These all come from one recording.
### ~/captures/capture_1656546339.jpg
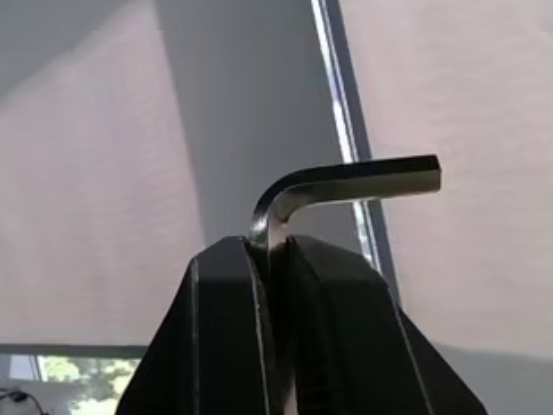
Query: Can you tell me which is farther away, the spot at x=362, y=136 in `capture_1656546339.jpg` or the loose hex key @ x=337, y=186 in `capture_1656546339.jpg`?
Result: The more distant is the spot at x=362, y=136 in `capture_1656546339.jpg`.
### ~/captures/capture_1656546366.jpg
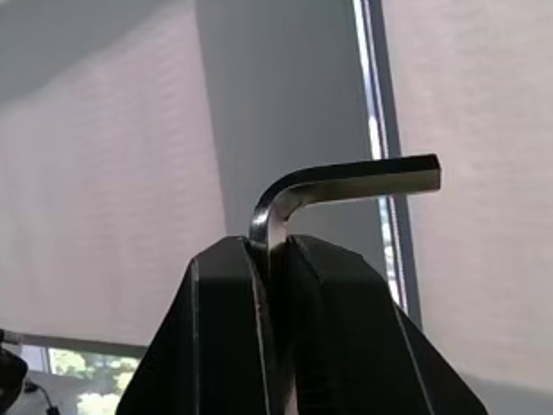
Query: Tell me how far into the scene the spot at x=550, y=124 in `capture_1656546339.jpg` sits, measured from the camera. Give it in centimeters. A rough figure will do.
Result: Close to 76 cm.
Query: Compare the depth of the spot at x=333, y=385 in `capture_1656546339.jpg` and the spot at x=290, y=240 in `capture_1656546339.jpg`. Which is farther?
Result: The spot at x=290, y=240 in `capture_1656546339.jpg`.
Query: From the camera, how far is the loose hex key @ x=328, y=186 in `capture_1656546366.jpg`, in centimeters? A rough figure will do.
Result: 10 cm from the camera.
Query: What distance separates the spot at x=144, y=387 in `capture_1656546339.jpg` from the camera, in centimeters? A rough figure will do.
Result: 7 cm or so.
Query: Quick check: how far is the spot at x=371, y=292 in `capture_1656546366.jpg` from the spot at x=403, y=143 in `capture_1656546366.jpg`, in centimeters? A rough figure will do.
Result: Straight line: 78 cm.
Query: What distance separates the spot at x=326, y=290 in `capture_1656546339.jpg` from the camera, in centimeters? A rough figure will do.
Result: 8 cm.
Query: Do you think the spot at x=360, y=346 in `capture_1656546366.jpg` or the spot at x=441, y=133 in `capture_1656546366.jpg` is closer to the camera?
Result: It's the spot at x=360, y=346 in `capture_1656546366.jpg`.
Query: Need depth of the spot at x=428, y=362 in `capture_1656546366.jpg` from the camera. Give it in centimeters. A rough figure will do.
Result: Depth: 7 cm.
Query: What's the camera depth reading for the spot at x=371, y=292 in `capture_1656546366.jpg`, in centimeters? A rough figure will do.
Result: Roughly 8 cm from the viewpoint.
